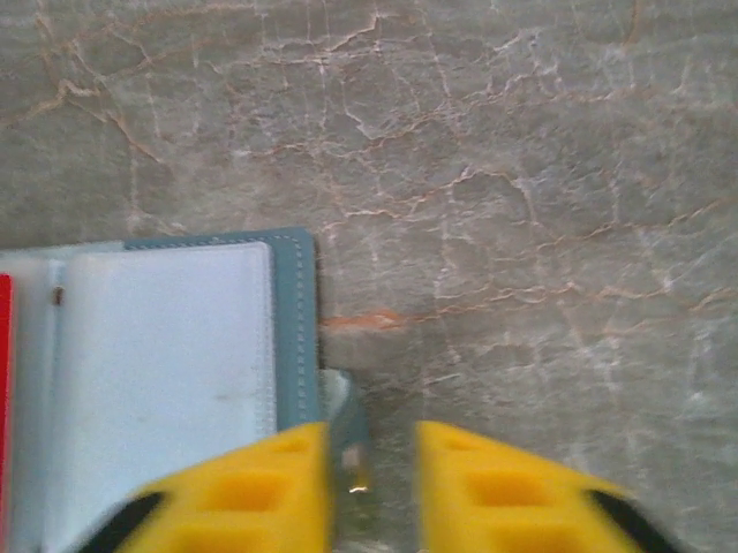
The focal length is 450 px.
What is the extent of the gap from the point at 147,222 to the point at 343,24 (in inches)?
3.50

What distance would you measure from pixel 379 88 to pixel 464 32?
0.032 metres

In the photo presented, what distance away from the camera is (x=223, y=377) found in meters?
0.127

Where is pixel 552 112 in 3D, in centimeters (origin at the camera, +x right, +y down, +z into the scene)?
(5.4, -4.8, 13.4)

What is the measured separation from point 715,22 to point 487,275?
10.3 centimetres

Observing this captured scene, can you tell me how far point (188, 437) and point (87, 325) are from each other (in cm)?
4.7

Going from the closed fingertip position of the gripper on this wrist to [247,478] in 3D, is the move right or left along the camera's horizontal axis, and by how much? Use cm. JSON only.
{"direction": "left", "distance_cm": 2.0}

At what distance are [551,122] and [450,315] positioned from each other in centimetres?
6.5

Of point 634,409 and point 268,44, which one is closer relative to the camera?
point 634,409

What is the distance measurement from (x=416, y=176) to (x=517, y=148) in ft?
0.102

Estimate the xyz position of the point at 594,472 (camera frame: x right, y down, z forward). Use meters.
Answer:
(0.059, 0.054, 0.120)

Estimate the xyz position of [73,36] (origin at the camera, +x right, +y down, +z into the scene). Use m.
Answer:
(-0.103, -0.081, 0.153)

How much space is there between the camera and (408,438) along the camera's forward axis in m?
0.125

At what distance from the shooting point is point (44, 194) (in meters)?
0.145

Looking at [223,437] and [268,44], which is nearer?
[223,437]

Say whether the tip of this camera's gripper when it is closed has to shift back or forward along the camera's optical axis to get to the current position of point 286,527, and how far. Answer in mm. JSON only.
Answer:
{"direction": "back", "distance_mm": 37}

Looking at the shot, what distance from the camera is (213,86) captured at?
0.145 meters

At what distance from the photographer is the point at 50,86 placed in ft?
0.494

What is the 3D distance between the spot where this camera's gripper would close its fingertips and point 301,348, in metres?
0.042

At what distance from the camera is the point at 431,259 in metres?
0.131

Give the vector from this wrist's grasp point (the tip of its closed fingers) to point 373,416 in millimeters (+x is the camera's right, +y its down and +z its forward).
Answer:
(-1, 5, 33)

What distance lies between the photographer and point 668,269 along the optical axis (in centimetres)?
12.5

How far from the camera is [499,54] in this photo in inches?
5.45

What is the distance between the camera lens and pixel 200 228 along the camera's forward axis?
0.456 feet
